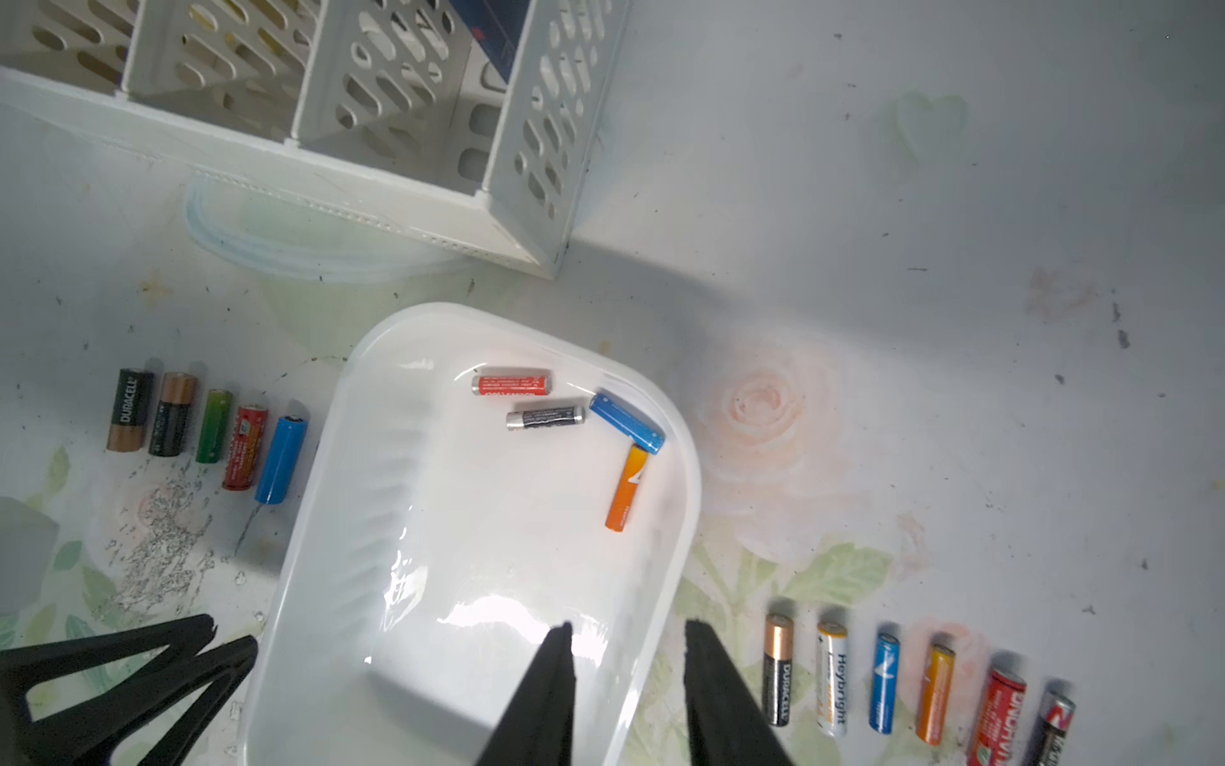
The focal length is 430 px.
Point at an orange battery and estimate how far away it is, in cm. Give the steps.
Location: (635, 464)
Edge pixels: (612, 530), (641, 448)
Apparent size = √((641 − 612)² + (530 − 448)²) = 87 px
Real size ≈ 4.4 cm
Depth = focal length × real size ÷ apparent size = 430 × 4.4 ÷ 87 = 21.7 cm
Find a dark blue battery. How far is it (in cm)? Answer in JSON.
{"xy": [291, 426], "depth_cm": 25.7}
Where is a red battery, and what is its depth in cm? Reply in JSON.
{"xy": [252, 416], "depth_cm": 26.2}
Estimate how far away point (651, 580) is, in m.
0.228
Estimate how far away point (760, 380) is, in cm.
22.9
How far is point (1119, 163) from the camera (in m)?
0.210
